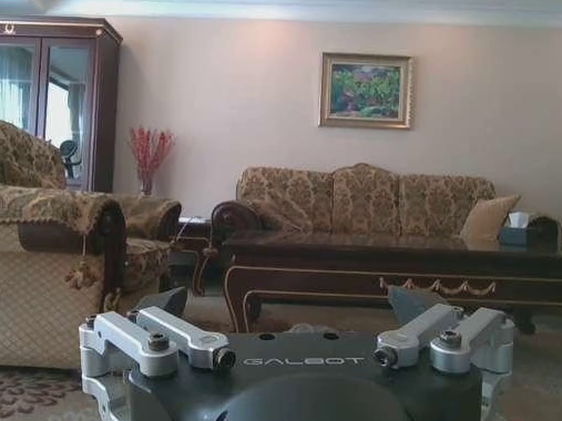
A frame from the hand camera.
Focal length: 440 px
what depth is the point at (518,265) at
164 centimeters.
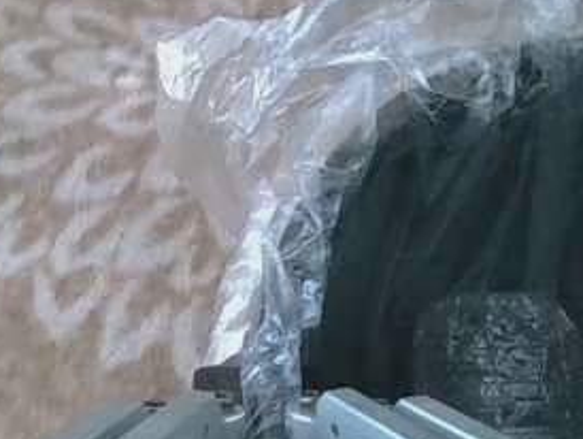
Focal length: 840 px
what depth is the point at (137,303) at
44 centimeters.
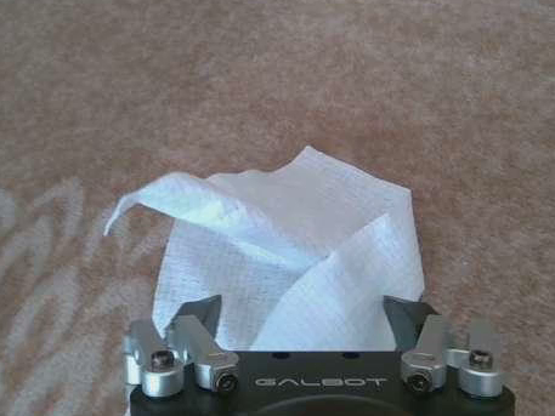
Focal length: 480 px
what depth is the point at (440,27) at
31 centimeters.
